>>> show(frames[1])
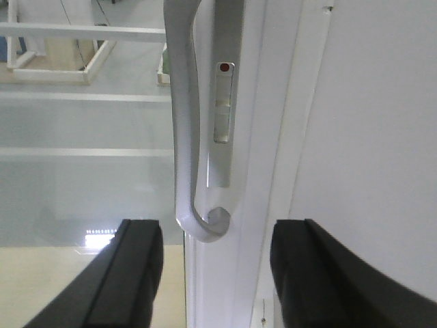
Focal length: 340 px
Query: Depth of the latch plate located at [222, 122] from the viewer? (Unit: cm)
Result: Seen from the camera, the latch plate located at [222, 122] lies at a depth of 34.4 cm.
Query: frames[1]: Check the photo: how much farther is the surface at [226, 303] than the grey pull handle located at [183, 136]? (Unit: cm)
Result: The surface at [226, 303] is more remote from the camera than the grey pull handle located at [183, 136] by 21.2 cm.
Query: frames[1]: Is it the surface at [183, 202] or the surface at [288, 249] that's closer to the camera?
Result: Looking at the surface at [183, 202] and the surface at [288, 249], the camera sits closer to the surface at [288, 249].
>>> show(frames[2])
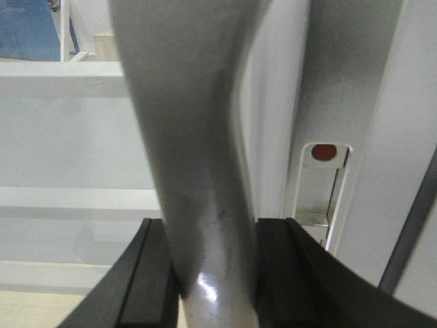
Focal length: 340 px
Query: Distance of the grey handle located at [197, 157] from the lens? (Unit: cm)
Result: The grey handle located at [197, 157] lies at roughly 6.4 cm from the camera.
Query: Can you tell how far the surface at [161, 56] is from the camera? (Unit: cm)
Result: The camera is separated from the surface at [161, 56] by 5.4 cm.
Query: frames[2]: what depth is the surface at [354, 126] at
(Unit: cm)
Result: The camera sees the surface at [354, 126] at a depth of 16.1 cm.
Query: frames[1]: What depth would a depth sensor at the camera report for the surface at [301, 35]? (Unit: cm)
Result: The surface at [301, 35] sits 30.7 cm from the camera.
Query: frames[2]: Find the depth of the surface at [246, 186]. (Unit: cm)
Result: The camera is separated from the surface at [246, 186] by 7.4 cm.
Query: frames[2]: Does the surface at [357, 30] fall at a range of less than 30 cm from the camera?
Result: yes
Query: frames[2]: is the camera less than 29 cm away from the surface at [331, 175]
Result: yes
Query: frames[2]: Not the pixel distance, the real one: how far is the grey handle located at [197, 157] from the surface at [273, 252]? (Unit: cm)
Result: Straight-line distance, the grey handle located at [197, 157] to the surface at [273, 252]: 3.6 cm.
